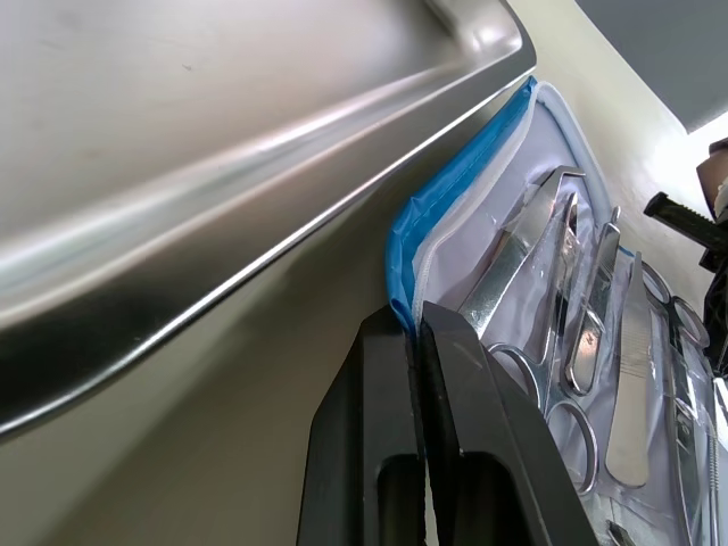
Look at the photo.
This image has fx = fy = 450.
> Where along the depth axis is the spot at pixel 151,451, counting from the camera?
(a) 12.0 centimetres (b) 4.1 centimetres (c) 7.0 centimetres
c
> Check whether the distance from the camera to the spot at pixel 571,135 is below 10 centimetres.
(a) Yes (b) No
b
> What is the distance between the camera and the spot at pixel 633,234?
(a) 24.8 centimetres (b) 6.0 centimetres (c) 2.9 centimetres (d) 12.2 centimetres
a
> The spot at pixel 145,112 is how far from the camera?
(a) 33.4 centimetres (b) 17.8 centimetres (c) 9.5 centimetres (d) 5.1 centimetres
c
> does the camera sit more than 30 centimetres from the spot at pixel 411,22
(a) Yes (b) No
b
